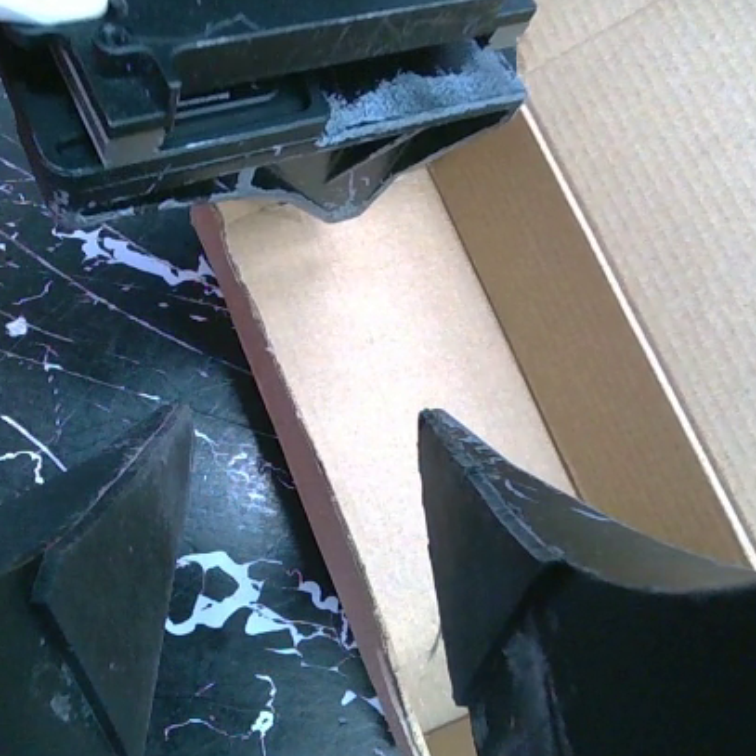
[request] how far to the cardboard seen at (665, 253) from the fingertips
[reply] The gap is 11.8 centimetres.
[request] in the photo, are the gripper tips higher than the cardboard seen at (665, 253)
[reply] No.
